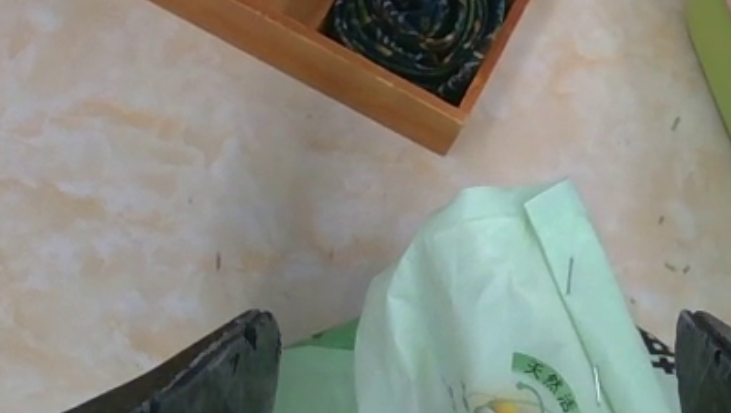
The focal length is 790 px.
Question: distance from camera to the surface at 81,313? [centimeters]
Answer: Around 39.4cm.

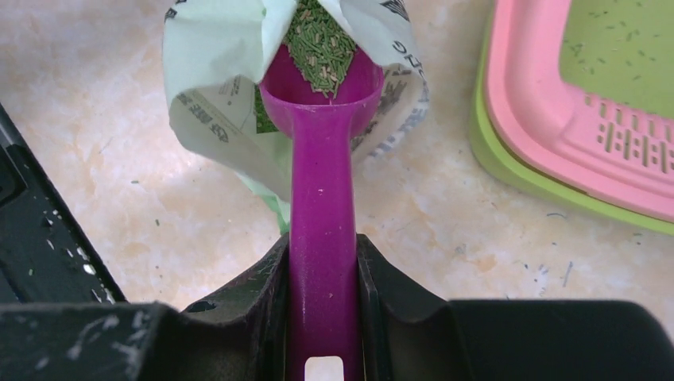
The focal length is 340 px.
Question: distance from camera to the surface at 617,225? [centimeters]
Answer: Around 32.5cm.

